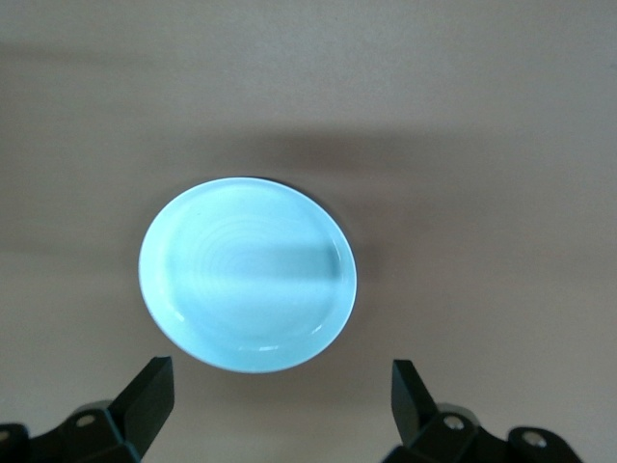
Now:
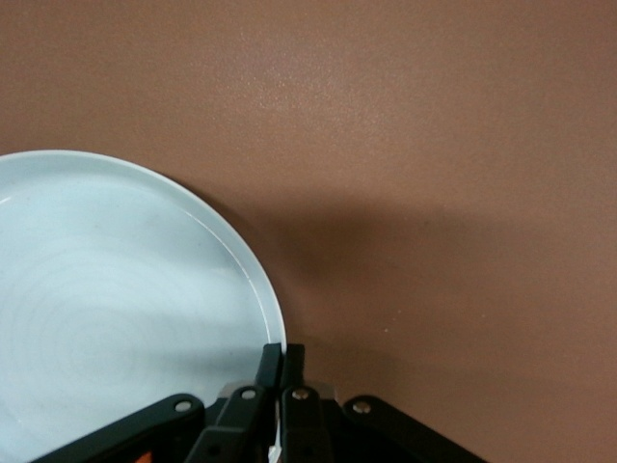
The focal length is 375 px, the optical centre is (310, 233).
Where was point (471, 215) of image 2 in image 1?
[426, 213]
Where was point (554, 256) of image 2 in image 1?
[470, 225]
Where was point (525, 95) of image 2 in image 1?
[443, 152]
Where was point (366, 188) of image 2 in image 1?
[372, 210]
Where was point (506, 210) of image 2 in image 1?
[443, 208]
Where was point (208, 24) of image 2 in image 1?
[281, 147]
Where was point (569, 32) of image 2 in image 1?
[459, 119]
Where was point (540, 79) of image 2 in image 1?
[449, 143]
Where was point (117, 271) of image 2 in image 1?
[257, 270]
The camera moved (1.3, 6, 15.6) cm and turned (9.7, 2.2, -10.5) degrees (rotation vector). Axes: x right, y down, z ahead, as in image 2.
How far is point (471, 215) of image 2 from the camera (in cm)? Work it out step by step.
Same point in image 1: (426, 213)
Lens distortion: small
Corrected for the turn = (426, 213) rotated by (-9.7, -2.2, 10.5) degrees = (407, 296)
Parallax in y = 296 - 215 = 81 px
Pixels from centre = 296 - 233 = 63 px
Depth = (focal length × move down - pixels from centre × move ahead) / parallax = (375 × 6 - 63 × 15.6) / 81 = (2250 - 982.8) / 81 = 1267.2 / 81 = 15.6 cm
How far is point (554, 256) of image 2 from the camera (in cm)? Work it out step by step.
Same point in image 1: (470, 225)
Lens distortion: small
Corrected for the turn = (470, 225) rotated by (-9.7, -2.2, 10.5) degrees = (449, 316)
Parallax in x = 449 - 554 = -105 px
Pixels from centre = 449 - 310 = 139 px
Depth = (focal length × move right - pixels from centre × move ahead) / parallax = (375 × 1.3 - 139 × 15.6) / (-105) = (487.5 - 2168.4) / (-105) = -1680.9 / (-105) = 16.0 cm
